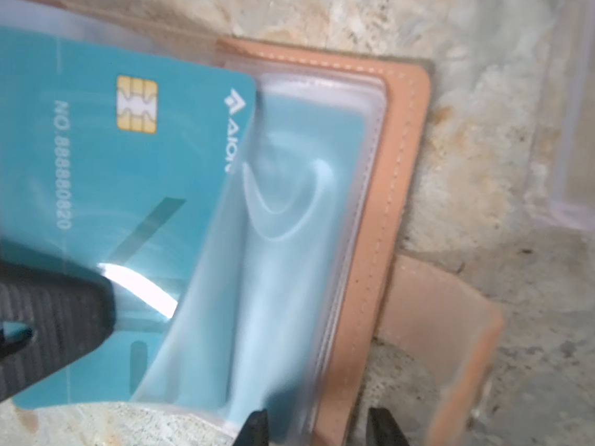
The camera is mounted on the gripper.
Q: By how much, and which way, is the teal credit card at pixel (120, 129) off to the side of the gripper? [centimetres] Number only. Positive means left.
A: 4.8
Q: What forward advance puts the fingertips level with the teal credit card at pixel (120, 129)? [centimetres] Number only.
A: 2.1
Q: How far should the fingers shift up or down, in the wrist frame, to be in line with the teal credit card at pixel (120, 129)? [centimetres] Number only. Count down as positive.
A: -6.9
